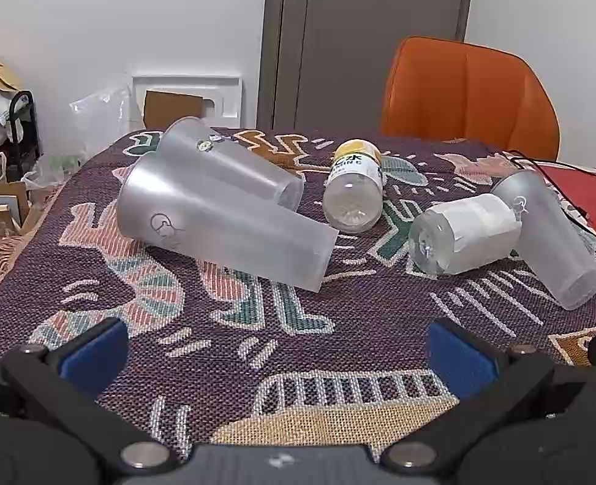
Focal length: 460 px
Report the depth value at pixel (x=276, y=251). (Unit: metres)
0.366
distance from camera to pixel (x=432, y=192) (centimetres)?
56.7
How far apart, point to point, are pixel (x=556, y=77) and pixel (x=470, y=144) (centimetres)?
78.6
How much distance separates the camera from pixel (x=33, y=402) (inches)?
2.8
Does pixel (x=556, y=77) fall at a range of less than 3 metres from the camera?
yep
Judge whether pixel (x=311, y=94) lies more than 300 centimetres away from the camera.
nope
